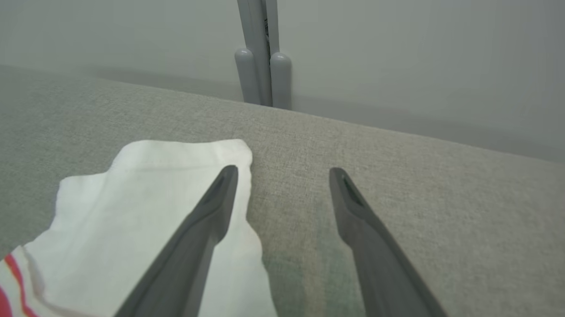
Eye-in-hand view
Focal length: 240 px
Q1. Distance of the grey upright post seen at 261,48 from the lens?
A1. 40.7 cm

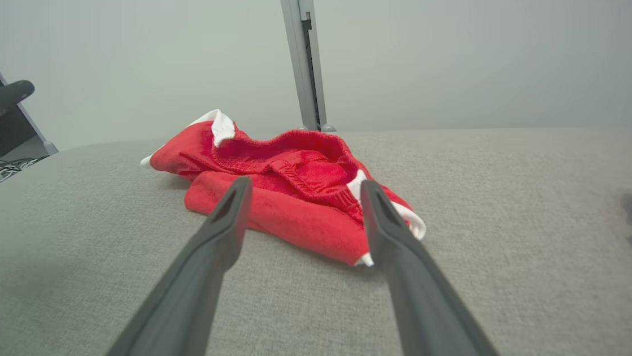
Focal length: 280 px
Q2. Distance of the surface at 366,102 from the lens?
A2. 64.1 cm

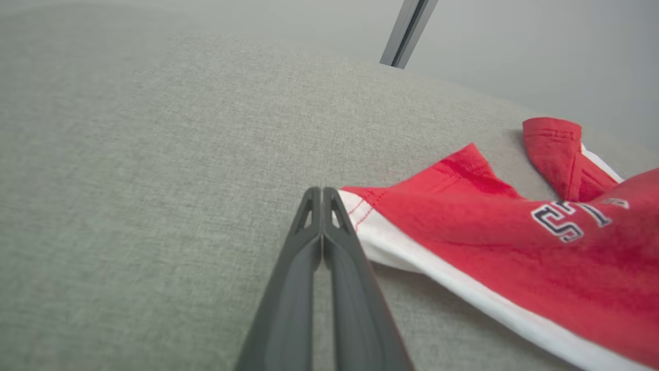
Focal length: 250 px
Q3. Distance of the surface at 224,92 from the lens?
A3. 19.1 cm

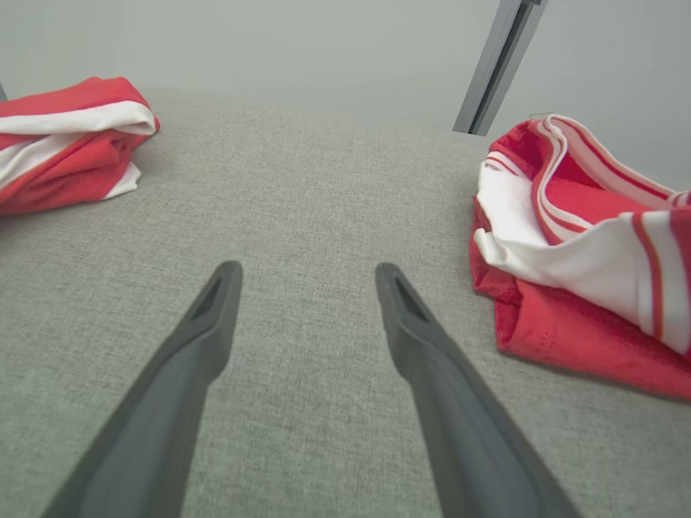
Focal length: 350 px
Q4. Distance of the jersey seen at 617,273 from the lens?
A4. 15.6 cm

